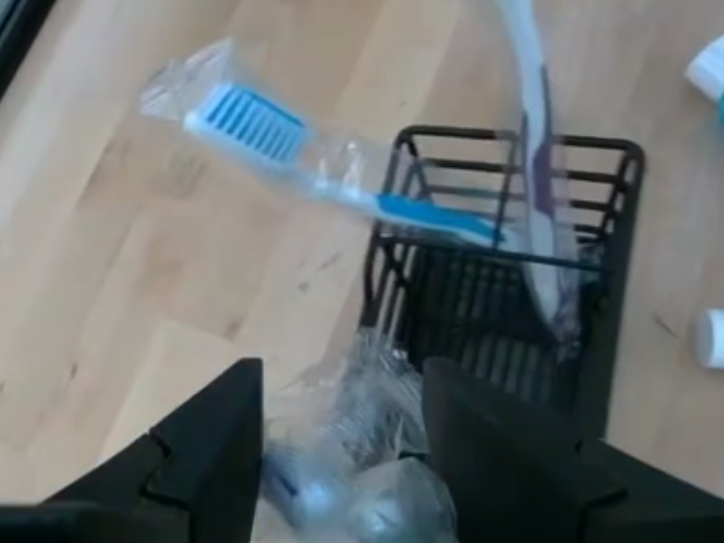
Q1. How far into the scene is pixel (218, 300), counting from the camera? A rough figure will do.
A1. about 307 millimetres

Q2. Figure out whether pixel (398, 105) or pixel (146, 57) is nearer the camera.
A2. pixel (398, 105)

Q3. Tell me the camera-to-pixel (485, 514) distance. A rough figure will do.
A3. about 82 millimetres

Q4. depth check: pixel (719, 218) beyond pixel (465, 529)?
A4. yes

